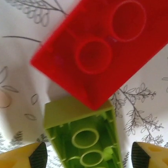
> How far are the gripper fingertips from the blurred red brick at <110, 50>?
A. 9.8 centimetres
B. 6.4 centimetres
B
